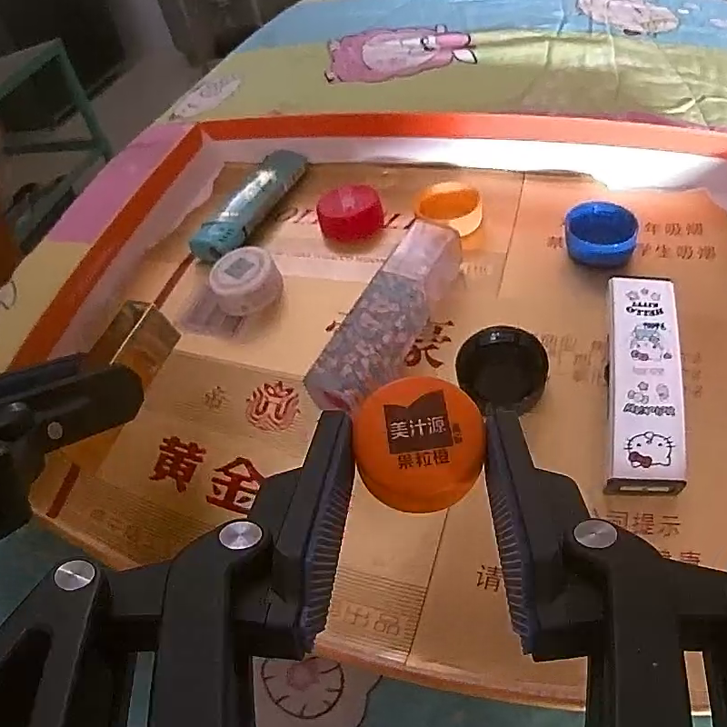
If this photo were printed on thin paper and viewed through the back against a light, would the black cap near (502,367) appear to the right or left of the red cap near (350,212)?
left
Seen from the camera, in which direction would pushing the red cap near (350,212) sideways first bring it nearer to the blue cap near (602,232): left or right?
right
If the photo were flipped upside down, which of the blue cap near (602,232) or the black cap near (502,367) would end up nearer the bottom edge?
the blue cap
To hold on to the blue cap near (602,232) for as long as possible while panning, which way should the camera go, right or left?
right
